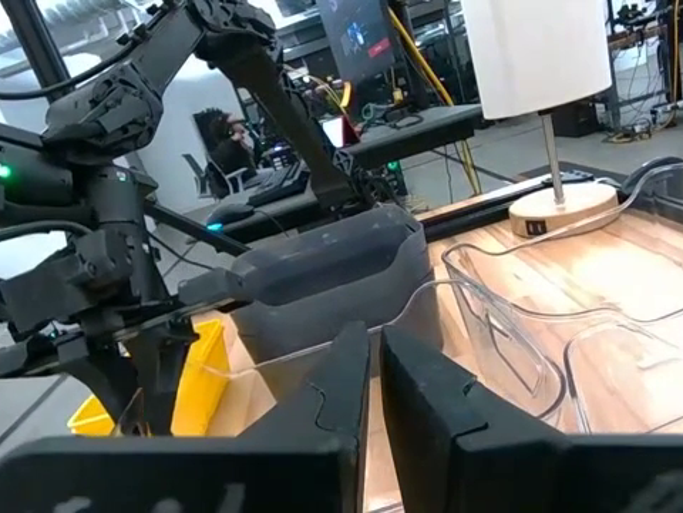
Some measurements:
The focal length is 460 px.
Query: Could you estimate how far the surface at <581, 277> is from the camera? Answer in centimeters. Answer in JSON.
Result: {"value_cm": 50.7}
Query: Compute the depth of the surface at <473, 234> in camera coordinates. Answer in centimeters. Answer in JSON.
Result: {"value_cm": 72.3}
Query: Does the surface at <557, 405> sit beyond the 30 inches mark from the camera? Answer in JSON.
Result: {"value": false}
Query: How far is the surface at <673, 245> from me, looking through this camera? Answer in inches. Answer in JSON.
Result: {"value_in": 19.9}
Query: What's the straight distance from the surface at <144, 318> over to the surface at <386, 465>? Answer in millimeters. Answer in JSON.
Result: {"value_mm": 202}
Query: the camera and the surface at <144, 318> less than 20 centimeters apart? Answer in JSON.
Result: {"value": false}
